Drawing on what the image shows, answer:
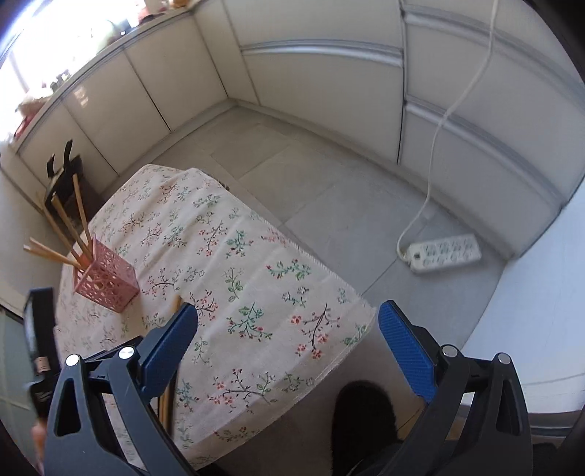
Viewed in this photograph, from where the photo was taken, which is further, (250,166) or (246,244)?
(250,166)

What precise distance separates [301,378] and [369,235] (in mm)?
438

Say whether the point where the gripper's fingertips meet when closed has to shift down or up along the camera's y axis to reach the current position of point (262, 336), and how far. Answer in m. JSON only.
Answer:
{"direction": "down", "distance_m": 0.068}

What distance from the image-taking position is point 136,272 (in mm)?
327

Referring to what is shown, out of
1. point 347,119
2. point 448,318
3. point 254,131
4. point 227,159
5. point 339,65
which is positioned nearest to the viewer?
point 448,318

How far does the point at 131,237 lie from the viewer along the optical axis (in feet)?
1.256

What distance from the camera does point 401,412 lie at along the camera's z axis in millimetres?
327

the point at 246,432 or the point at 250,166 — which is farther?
the point at 250,166

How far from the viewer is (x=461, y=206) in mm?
443

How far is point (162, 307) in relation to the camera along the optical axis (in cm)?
28.0

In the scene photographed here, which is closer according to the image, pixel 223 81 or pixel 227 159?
pixel 227 159

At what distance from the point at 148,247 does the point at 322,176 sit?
1.823ft

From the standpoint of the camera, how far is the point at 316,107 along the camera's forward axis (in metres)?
0.662

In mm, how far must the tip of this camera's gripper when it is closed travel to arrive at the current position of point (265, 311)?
126

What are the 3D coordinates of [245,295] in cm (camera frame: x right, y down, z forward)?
(-5.2, 6.4, 26.3)

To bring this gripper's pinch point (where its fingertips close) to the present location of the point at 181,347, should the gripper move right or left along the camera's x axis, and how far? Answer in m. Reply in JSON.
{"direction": "left", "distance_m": 0.050}

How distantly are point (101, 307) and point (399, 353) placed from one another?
477mm

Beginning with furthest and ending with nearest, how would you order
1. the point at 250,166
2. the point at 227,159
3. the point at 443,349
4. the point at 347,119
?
the point at 227,159 > the point at 250,166 > the point at 347,119 > the point at 443,349

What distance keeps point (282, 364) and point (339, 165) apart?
66.3cm

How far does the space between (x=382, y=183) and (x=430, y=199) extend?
161mm

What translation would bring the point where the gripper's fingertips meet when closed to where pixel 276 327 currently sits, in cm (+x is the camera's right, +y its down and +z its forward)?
(-1.4, 5.6, 10.5)

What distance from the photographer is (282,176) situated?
2.453 ft

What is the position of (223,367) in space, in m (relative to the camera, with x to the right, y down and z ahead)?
(-0.074, 0.143, 0.220)

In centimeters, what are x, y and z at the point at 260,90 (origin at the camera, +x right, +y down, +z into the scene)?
(-12.7, -67.3, 83.3)

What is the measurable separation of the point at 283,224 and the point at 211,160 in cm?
53.7

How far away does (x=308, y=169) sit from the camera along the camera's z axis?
0.740 m

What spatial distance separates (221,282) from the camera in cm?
28.2
